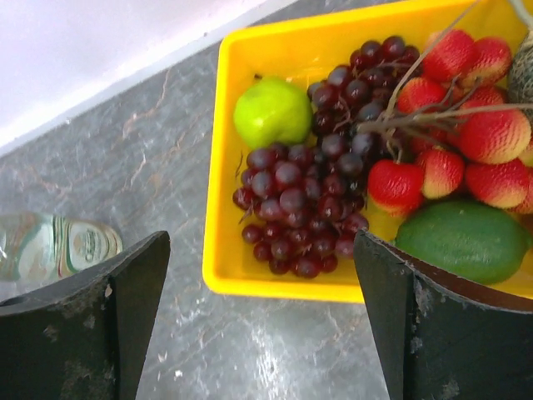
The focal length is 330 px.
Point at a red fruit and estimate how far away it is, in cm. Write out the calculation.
Location: (500, 185)
Opposite edges: (495, 164), (499, 207)
Apparent size = √((499 − 495)² + (207 − 164)²) = 43 px
Actual size ≈ 3.1 cm
Distance = focal length × actual size ÷ apparent size = 330 × 3.1 ÷ 43 = 23.8 cm
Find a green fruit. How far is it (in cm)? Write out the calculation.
Location: (272, 112)
Opposite edges: (233, 117), (310, 106)
Apparent size = √((310 − 233)² + (117 − 106)²) = 78 px
Actual size ≈ 7.0 cm
Distance = focal length × actual size ÷ apparent size = 330 × 7.0 ÷ 78 = 29.6 cm
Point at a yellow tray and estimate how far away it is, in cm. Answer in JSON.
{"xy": [301, 50], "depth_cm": 31.7}
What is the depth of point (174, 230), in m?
0.365
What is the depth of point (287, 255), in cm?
28.7
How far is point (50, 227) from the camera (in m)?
0.295
